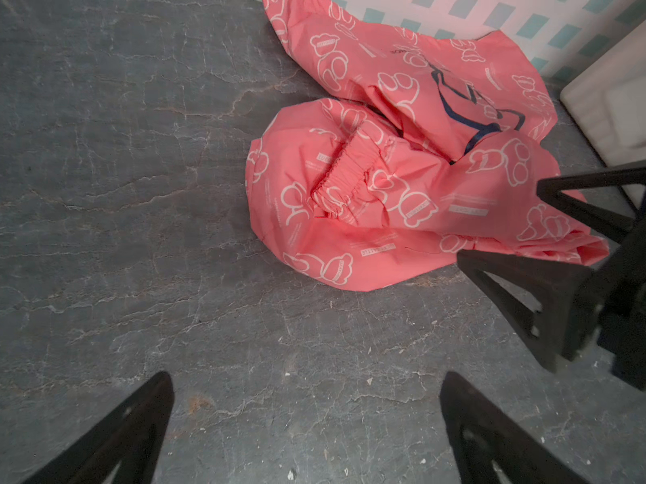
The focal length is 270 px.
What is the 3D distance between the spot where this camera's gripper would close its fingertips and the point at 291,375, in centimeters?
15.3

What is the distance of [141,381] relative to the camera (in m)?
0.203

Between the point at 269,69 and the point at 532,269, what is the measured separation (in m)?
0.323

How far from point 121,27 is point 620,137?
671 mm

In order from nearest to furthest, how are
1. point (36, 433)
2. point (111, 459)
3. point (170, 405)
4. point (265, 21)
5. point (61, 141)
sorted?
point (111, 459) < point (170, 405) < point (36, 433) < point (61, 141) < point (265, 21)

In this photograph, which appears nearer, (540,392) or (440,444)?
(440,444)

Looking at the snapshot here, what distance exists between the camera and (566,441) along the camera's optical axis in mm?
293

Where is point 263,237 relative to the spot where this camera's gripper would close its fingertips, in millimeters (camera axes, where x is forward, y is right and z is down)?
(138, -45, -52)

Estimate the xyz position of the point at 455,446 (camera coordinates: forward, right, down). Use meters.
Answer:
(0.091, 0.042, 0.061)

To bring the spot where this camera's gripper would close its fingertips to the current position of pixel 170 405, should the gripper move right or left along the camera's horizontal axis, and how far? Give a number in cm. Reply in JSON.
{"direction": "left", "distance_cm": 4.7}

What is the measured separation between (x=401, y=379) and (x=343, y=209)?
0.509 feet

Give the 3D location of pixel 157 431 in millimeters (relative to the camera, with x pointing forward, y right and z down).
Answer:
(85, -54, 58)

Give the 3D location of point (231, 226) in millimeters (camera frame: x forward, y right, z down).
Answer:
(256, -89, -15)

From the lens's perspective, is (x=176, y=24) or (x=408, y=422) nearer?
(x=408, y=422)

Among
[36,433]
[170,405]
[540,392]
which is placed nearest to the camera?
[170,405]

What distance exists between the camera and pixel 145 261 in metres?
0.226

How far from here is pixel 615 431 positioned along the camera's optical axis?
31.3cm

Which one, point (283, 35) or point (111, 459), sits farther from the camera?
point (283, 35)

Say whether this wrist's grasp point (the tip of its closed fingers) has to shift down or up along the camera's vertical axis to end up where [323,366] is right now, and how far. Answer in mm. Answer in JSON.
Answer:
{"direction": "down", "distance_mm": 55}

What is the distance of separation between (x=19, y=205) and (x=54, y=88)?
0.390 ft

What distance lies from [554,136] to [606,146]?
73 mm

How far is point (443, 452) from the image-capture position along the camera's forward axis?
253 mm

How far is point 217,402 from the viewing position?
0.215m

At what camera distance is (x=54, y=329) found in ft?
0.641

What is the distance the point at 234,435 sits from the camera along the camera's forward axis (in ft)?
0.696

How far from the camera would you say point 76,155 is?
0.767 ft

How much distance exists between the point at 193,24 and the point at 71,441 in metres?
0.403
